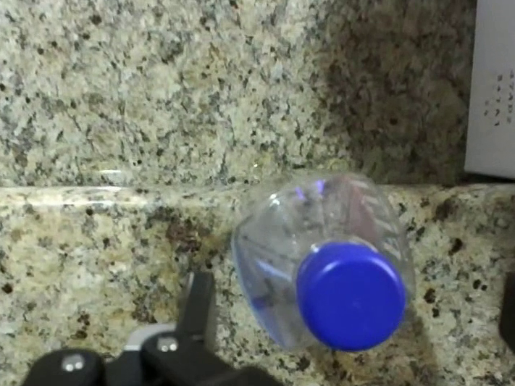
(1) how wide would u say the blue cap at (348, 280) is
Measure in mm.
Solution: About 30 millimeters.
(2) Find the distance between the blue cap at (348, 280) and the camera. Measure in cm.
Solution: About 14 centimeters.
